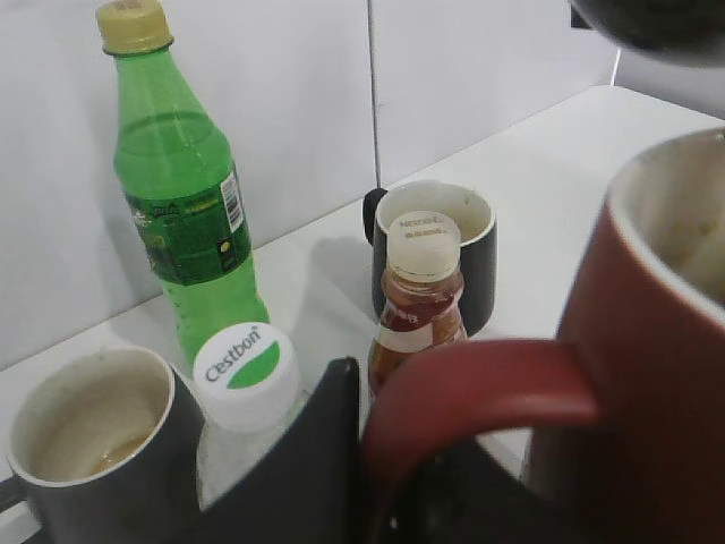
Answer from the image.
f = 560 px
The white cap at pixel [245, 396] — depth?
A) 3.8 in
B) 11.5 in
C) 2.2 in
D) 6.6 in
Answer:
D)
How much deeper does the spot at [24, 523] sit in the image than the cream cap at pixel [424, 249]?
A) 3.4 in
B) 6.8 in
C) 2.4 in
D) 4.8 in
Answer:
C)
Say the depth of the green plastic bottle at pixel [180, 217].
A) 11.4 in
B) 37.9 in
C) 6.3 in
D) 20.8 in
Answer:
A)
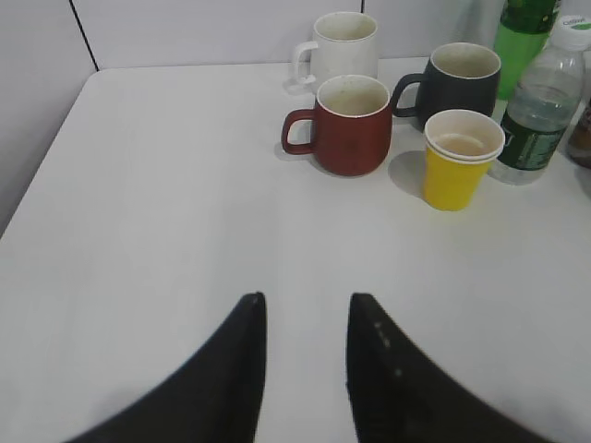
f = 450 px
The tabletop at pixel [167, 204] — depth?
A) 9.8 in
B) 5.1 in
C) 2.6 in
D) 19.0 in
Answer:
D)
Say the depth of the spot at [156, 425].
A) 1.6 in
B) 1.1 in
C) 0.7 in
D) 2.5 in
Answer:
D)
